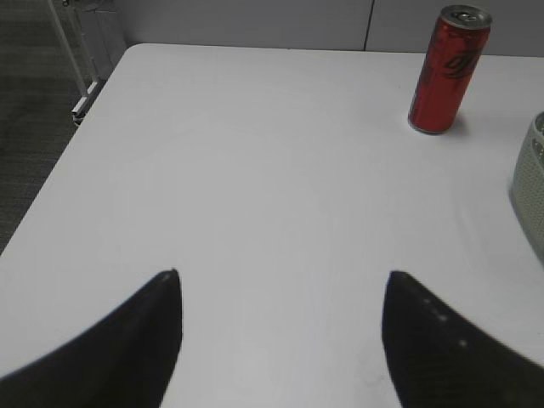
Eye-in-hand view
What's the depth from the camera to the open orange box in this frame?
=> no open orange box in this image
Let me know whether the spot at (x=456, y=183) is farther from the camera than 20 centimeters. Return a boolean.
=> true
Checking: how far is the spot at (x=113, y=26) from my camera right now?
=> 147.1 centimeters
